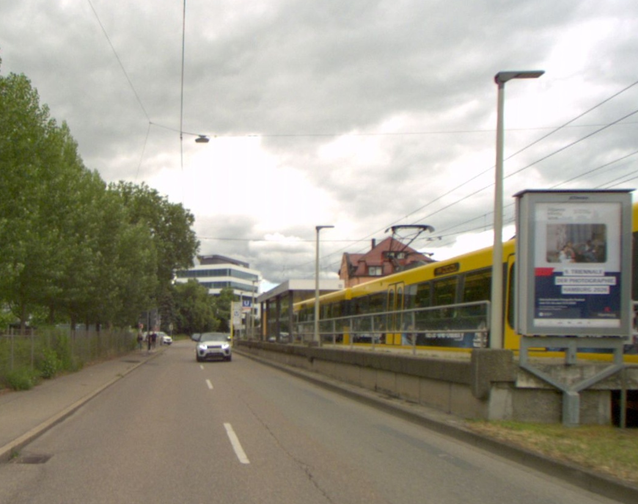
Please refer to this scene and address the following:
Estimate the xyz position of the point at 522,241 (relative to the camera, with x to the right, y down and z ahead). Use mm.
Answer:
(2587, -70, 8848)

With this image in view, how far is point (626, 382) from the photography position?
888 cm

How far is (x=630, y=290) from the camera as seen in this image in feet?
29.3

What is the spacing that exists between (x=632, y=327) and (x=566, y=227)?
1582 millimetres

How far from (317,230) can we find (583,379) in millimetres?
12200

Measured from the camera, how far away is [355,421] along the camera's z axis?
10.3 meters

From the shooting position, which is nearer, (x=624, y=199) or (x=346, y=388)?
(x=624, y=199)

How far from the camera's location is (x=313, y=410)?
1159 centimetres

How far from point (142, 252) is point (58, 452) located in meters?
28.4

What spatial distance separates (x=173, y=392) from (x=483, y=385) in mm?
8802

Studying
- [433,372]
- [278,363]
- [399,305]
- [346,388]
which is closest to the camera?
[433,372]

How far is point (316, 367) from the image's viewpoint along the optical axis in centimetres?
1907

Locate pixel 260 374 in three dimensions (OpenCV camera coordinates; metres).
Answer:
(-2.25, 4.45, 20.26)

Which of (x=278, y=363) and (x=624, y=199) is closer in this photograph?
(x=624, y=199)

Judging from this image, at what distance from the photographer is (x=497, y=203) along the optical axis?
8886 mm

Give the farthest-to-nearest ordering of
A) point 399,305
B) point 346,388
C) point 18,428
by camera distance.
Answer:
point 399,305
point 346,388
point 18,428

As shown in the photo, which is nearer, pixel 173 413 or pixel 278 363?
pixel 173 413

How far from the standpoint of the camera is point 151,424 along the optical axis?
9.57 meters

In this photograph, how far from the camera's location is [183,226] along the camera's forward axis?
206 ft

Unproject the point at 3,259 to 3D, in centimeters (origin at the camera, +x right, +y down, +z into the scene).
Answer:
(-725, 3, 1160)

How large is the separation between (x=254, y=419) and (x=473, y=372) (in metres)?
3.81

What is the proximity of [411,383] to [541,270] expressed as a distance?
11.7ft

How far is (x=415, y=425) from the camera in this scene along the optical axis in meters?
9.45
